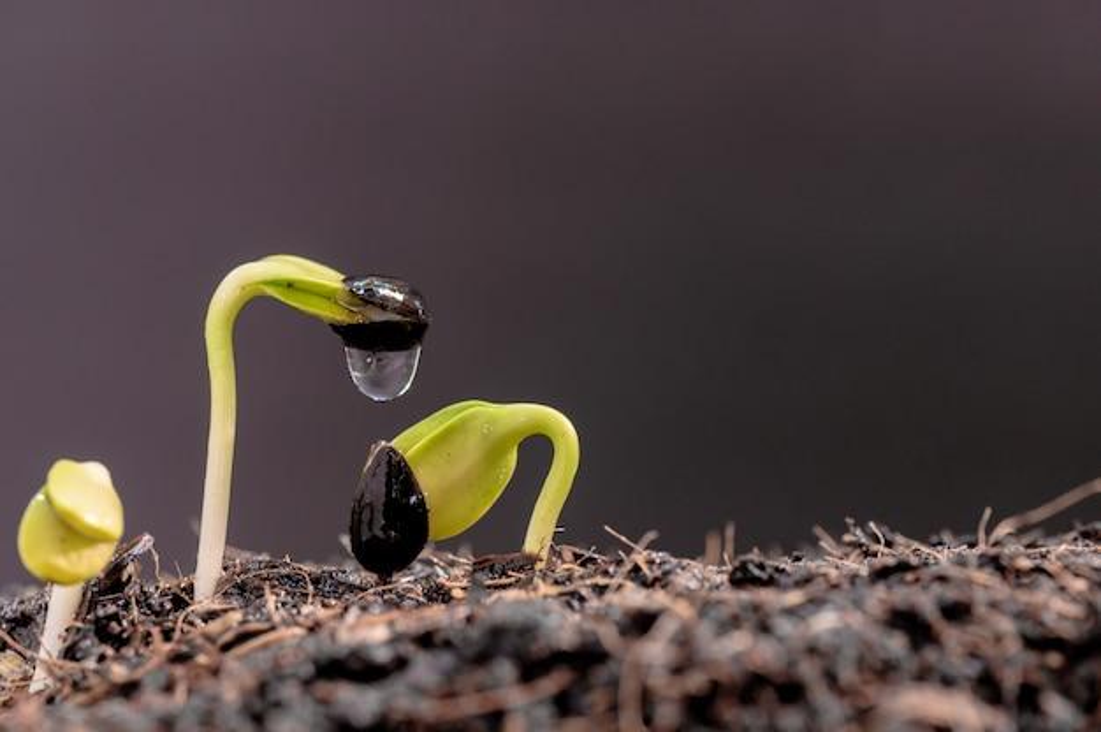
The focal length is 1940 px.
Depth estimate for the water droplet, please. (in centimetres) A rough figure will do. 15 cm.
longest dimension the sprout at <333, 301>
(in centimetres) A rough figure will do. 3 cm.
